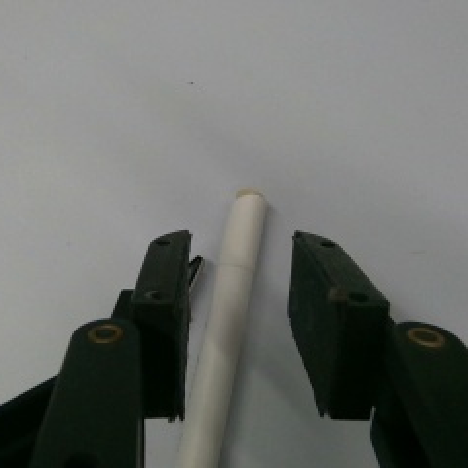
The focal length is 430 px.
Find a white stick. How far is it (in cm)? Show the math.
Position in the image: (205, 422)
Opposite edges: (207, 327), (242, 333)
Apparent span = sqrt((242 - 207)^2 + (333 - 327)^2) = 36 px
Actual span: about 1.1 cm
Depth = focal length * actual span / apparent span = 430 * 1.1 / 36 = 13.1 cm
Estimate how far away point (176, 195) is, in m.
0.16
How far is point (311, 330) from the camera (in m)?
0.08
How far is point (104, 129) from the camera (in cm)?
17.3
